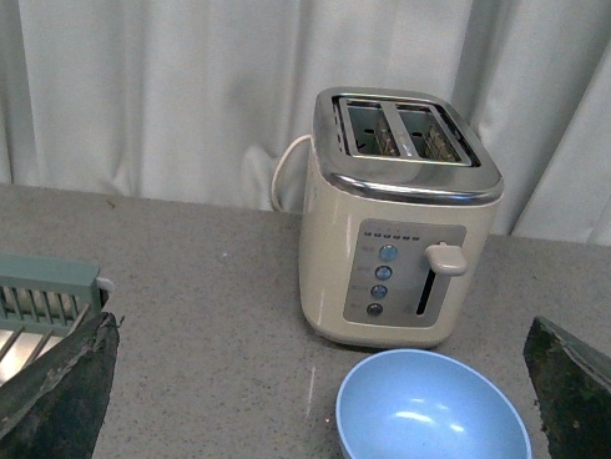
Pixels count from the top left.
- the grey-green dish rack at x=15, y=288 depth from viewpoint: 48.3 centimeters
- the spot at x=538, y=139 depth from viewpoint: 62.1 centimeters
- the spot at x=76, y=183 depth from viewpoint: 67.1 centimeters
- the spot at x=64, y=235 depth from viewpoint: 58.0 centimeters
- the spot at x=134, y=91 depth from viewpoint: 60.1 centimeters
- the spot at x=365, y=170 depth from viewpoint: 39.6 centimeters
